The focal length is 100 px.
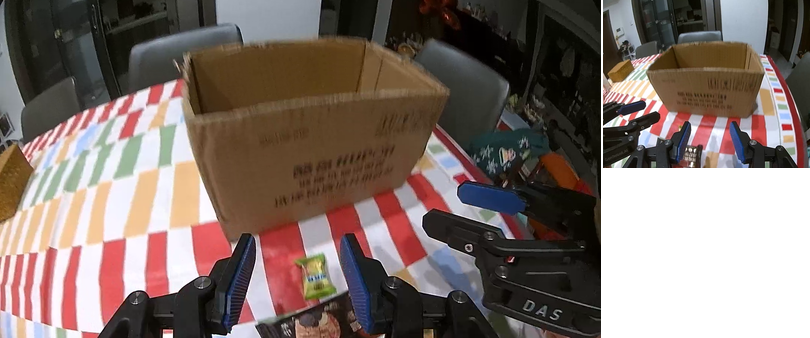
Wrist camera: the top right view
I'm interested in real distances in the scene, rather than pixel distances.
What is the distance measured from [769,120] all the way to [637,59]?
3.617 ft

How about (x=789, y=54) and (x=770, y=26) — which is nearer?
(x=789, y=54)

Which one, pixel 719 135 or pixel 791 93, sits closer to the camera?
pixel 719 135

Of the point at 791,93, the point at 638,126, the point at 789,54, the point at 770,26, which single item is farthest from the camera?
the point at 770,26

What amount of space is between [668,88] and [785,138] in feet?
1.037

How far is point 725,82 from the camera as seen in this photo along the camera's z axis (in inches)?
6.40

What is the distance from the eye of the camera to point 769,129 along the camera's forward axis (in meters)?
0.197

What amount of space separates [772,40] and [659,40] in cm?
321.4

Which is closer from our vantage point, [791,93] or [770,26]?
[791,93]

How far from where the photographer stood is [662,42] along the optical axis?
1.613m

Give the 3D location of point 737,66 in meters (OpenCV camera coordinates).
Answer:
(0.094, -0.058, 0.293)

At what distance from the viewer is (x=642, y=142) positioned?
0.202m

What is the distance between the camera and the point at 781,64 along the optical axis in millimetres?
1832

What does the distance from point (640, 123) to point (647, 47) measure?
92.8cm

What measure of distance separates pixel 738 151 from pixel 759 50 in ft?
4.691

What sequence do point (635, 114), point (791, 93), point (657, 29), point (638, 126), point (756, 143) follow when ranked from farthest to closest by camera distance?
point (657, 29) → point (791, 93) → point (635, 114) → point (638, 126) → point (756, 143)

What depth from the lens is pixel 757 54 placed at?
0.602 ft

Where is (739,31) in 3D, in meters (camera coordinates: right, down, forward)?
(0.417, -0.707, 1.107)

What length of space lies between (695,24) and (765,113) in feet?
11.443

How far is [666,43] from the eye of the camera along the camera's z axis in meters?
1.640

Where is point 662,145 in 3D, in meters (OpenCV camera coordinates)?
(-0.039, 0.052, 0.067)

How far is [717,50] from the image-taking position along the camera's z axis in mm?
274

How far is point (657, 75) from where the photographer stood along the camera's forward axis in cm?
18.0
